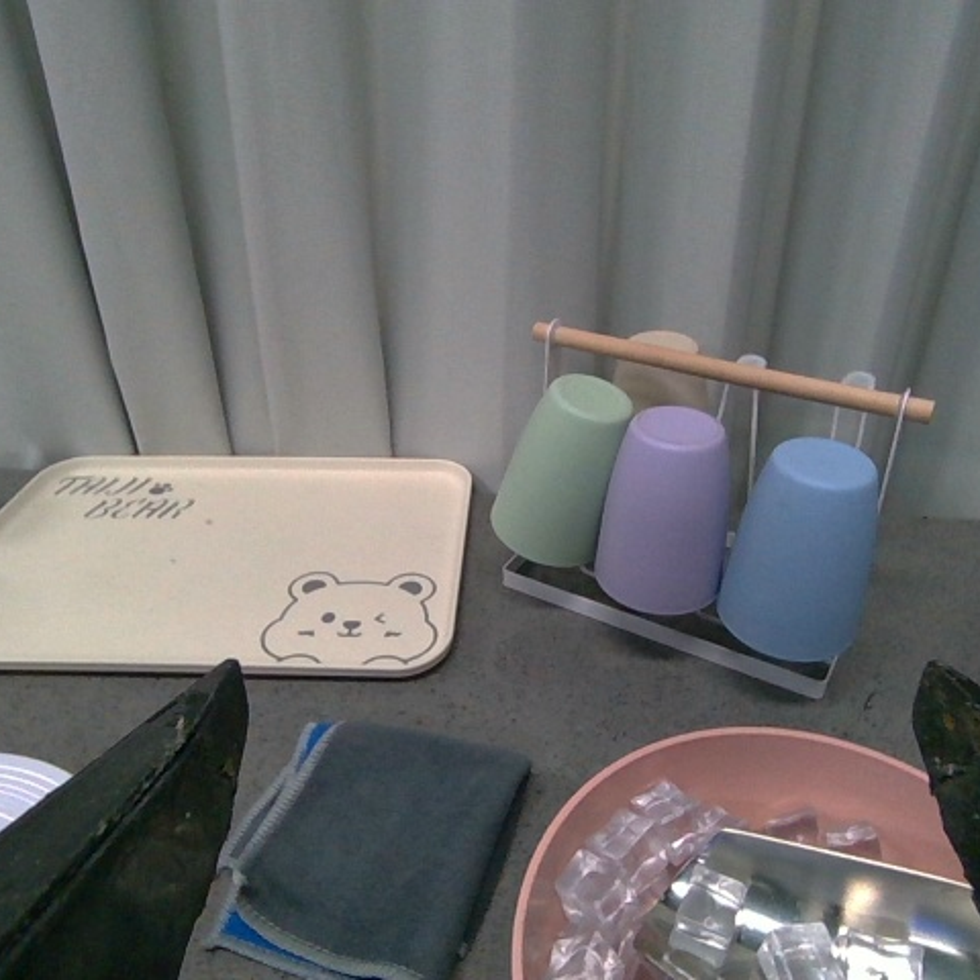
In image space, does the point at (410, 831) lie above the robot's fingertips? no
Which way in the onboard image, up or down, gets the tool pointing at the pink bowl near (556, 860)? down
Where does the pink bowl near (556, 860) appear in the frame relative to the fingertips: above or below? below
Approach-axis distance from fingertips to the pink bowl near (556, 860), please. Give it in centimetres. 11.5
